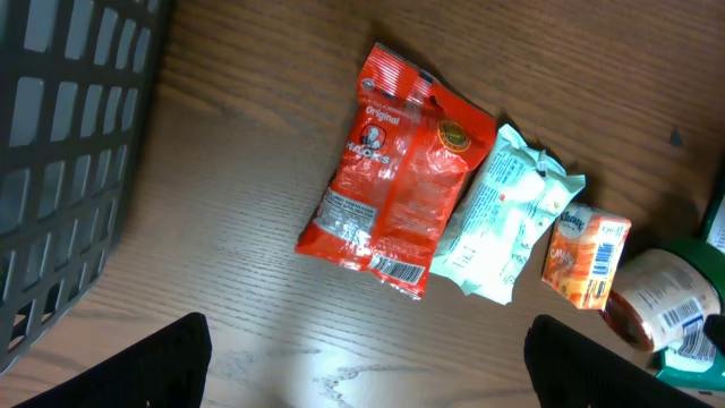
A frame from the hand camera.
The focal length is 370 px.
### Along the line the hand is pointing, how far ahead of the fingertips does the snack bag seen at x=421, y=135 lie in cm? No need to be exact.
18

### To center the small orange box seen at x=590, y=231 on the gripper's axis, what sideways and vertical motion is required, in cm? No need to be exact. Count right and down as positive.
(17, 7)

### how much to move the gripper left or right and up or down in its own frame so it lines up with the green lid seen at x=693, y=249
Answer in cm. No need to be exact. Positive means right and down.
(26, 9)

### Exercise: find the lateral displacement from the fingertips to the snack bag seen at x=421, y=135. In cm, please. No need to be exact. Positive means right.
4

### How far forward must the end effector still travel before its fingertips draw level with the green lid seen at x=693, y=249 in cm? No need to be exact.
17

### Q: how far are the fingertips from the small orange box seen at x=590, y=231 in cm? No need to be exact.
24

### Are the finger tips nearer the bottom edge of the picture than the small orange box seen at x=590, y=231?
yes

